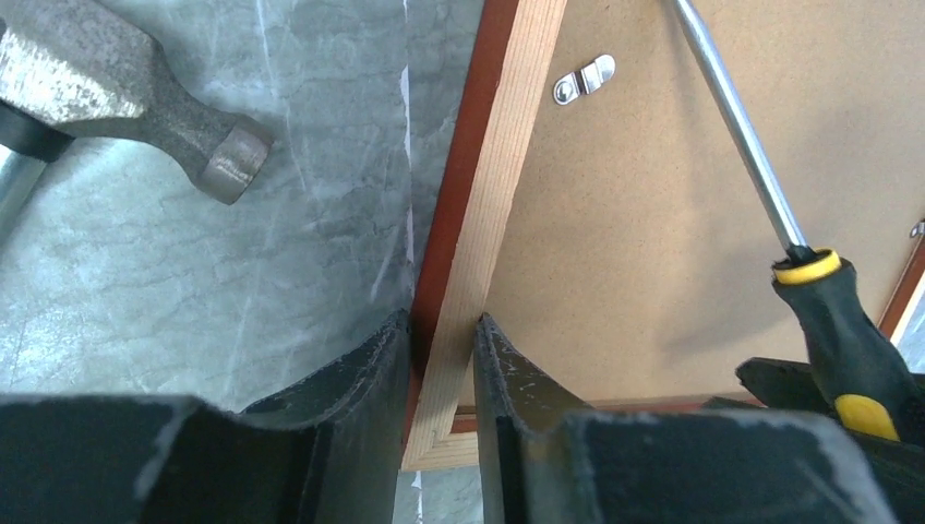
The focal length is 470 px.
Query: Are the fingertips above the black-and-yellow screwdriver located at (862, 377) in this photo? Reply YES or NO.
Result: YES.
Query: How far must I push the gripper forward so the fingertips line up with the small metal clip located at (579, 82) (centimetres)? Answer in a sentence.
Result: The gripper's remaining advance to be level with the small metal clip located at (579, 82) is 5.2 cm.
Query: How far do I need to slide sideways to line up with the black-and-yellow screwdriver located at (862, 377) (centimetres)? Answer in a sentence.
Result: In the left-right direction, the black-and-yellow screwdriver located at (862, 377) is displaced from the claw by 12.5 cm right.
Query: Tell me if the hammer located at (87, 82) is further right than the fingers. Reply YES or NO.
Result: NO.
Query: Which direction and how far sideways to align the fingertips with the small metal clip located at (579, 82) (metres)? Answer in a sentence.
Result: Relative to the jaws, the side-to-side position of the small metal clip located at (579, 82) is 0.041 m right.
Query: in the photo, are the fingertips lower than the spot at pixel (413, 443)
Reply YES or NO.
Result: NO.
